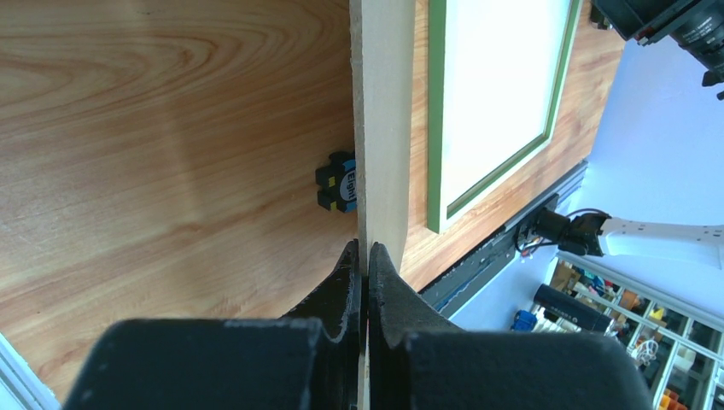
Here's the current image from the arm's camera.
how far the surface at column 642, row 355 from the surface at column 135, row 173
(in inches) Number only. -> 211.0
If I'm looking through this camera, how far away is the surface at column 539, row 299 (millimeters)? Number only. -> 1136
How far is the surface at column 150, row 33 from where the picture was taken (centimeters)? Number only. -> 20.1
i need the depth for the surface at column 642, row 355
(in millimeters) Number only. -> 4136
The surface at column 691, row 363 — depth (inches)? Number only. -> 153.1
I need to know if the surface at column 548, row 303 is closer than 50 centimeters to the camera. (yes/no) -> no
